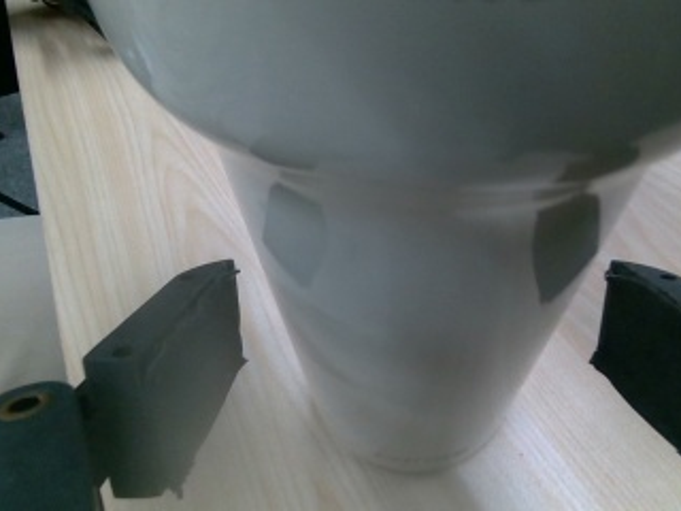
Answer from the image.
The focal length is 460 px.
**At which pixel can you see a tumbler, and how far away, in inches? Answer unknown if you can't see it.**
(428, 320), 4 inches

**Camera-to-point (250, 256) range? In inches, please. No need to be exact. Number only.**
9

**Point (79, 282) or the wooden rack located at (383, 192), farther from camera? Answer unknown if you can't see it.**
unknown

